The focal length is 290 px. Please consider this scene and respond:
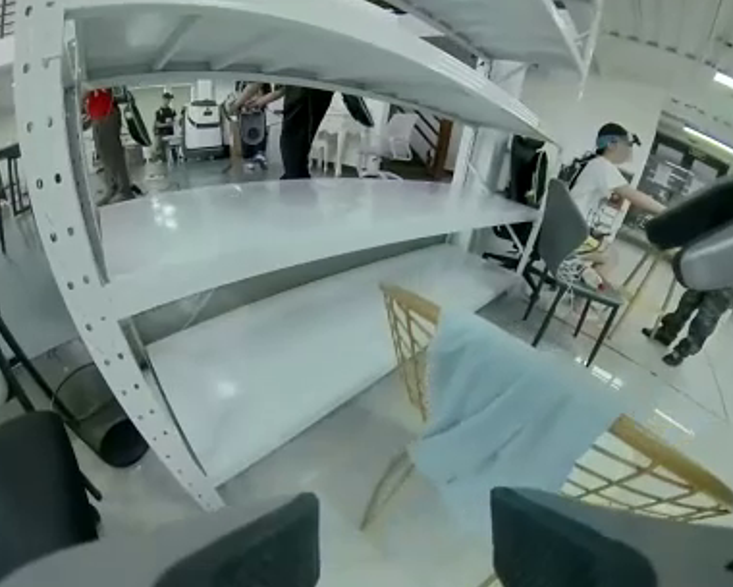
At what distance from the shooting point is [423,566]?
0.53 meters

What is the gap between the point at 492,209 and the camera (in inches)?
46.94

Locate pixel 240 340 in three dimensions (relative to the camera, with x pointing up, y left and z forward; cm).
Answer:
(-15.7, 44.8, 99.1)

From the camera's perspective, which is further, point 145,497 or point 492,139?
point 492,139

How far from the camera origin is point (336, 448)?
0.83m

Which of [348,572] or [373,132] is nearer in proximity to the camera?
[348,572]

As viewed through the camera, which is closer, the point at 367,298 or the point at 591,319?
the point at 367,298

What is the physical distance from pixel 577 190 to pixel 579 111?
4044 mm

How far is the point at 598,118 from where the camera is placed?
12.010 feet

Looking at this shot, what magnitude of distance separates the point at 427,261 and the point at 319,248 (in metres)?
1.31

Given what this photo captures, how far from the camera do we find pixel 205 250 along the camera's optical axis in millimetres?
436

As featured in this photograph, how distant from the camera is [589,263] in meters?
1.53

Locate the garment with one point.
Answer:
[508, 406]

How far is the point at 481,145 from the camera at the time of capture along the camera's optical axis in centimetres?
177.3

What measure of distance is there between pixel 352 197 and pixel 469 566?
1097mm

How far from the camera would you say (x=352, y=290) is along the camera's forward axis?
4.510ft

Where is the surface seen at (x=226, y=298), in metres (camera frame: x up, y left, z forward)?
(-0.008, 0.556, 1.126)

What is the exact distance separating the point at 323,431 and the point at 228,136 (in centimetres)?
593.5
